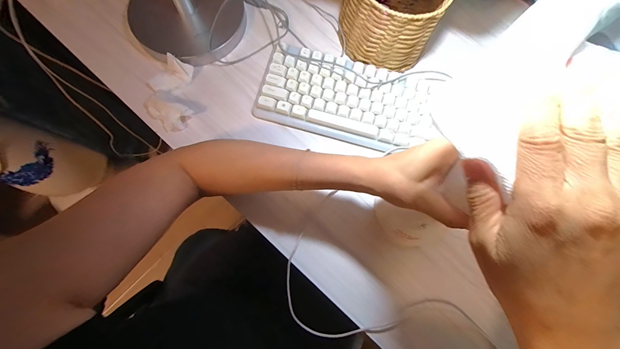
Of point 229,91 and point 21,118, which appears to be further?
point 21,118

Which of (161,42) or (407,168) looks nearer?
(407,168)

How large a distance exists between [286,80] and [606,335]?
1.285ft

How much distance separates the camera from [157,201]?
26.6cm

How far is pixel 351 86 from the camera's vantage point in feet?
1.312

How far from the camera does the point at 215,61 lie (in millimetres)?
419

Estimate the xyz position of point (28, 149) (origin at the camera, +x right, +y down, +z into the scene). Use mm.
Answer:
(-758, -68, 709)

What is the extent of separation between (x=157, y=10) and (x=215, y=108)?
0.267 meters

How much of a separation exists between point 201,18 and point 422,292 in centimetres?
52.2

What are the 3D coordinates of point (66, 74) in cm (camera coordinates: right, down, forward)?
(-57.1, -23.5, 61.7)

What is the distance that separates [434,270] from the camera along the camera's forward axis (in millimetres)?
357

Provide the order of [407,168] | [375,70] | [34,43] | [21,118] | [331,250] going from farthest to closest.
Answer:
1. [21,118]
2. [34,43]
3. [375,70]
4. [331,250]
5. [407,168]

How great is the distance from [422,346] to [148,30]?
71.5cm

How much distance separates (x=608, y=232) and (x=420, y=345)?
29.4cm

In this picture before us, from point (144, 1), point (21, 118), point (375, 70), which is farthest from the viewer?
point (21, 118)

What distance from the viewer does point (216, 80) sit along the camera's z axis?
1.359ft

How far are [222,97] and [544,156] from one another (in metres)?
0.395

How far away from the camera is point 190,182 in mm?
292

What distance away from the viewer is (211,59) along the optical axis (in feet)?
1.371

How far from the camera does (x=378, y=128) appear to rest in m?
0.387

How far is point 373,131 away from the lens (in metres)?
0.385

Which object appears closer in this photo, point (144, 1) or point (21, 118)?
point (144, 1)

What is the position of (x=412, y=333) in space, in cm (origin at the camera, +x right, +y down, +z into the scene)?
(13.5, 20.9, 34.6)
